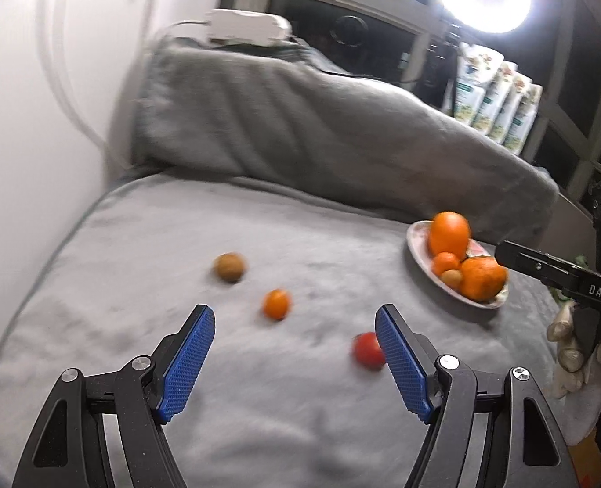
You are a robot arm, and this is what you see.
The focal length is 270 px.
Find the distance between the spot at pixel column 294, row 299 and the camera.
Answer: 25.7 cm
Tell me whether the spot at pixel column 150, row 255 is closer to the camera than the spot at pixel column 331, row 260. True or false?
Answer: true
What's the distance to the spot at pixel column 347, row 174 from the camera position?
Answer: 38.2 cm
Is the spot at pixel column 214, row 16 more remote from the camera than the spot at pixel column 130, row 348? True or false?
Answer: true
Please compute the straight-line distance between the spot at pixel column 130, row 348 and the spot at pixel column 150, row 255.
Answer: 10.8 cm
